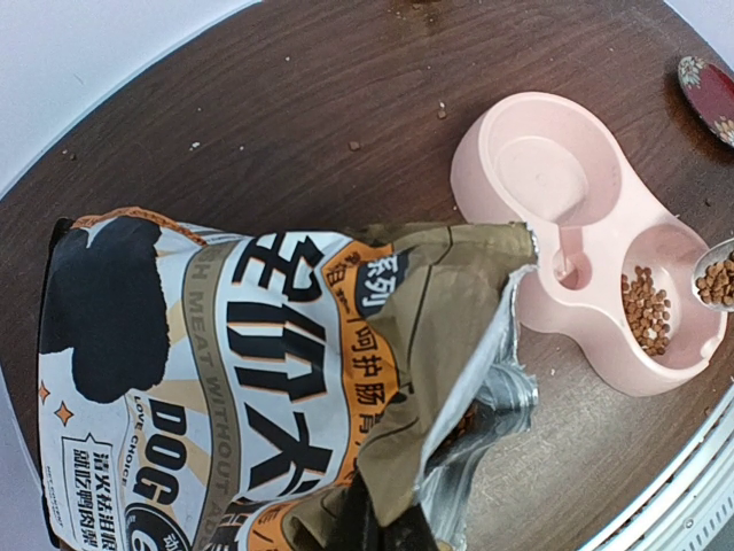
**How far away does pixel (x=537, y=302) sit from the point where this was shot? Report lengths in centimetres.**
26.9 cm

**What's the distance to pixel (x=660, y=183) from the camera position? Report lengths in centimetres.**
32.6 cm

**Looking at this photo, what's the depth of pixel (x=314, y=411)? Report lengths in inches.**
5.5 in

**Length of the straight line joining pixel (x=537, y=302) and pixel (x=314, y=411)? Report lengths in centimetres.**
19.5 cm

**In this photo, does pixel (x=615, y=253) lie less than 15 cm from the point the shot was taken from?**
no

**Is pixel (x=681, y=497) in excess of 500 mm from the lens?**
no

